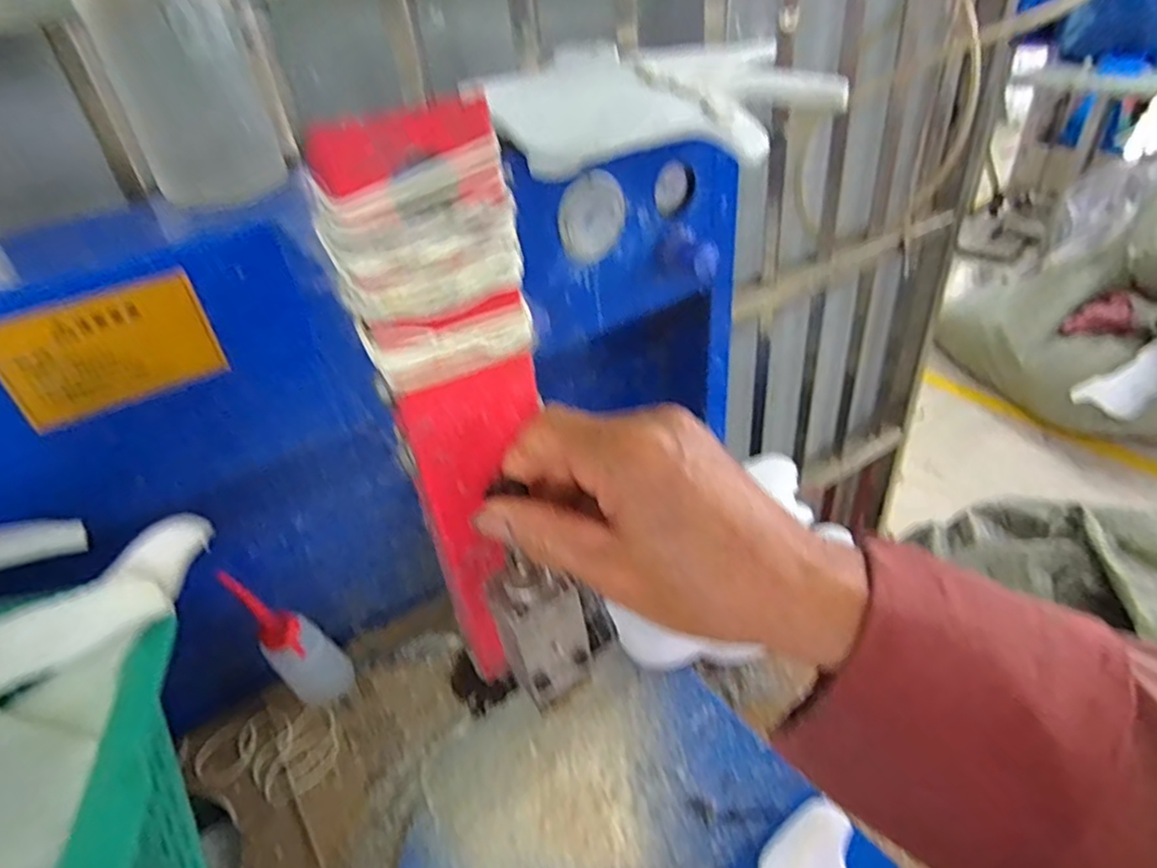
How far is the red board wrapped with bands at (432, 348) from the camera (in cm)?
27.7
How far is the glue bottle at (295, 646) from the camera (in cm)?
58.2
